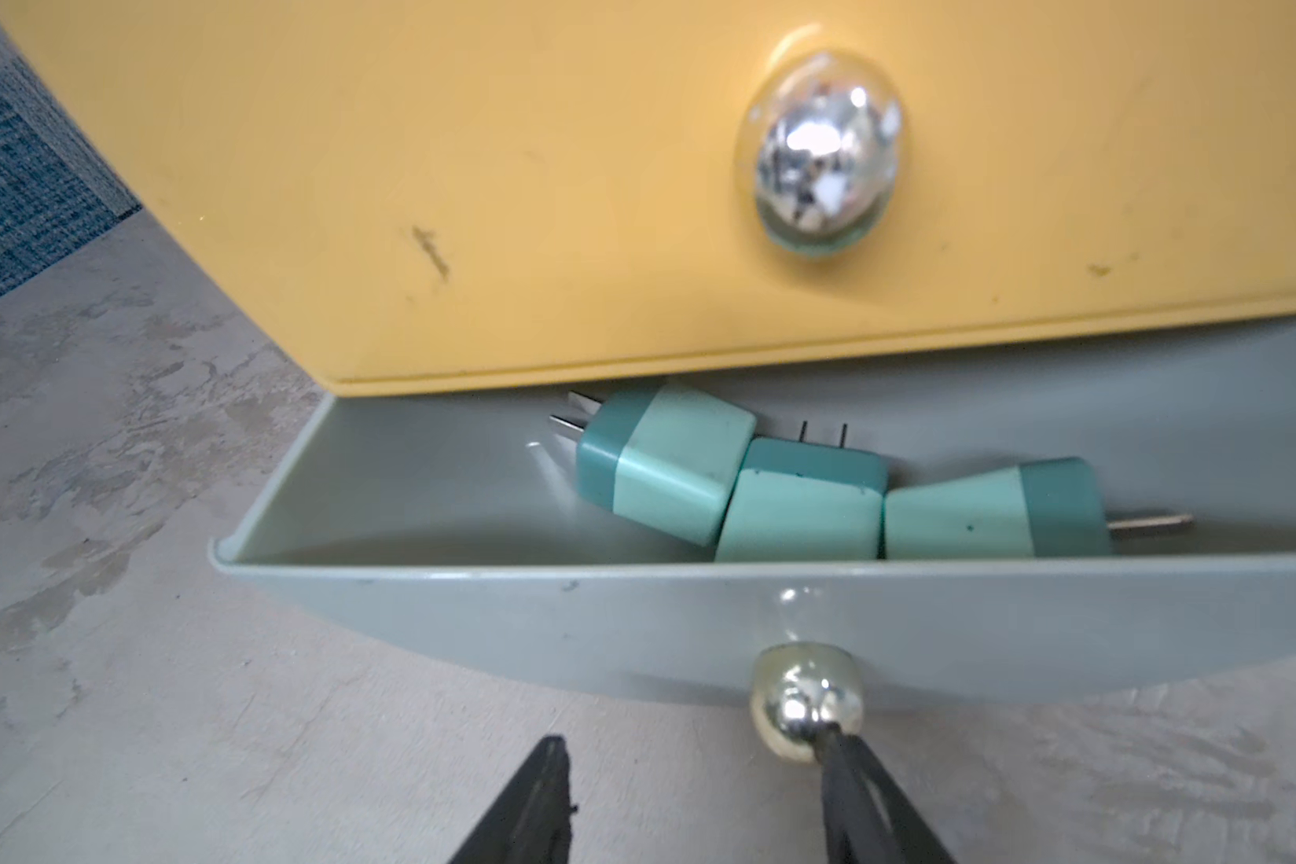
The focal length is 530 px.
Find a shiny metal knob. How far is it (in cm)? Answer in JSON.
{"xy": [819, 139], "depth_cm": 6.5}
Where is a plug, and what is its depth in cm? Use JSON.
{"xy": [662, 443], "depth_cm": 13.7}
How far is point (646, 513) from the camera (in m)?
0.141
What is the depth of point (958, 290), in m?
0.092
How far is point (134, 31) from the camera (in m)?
0.071
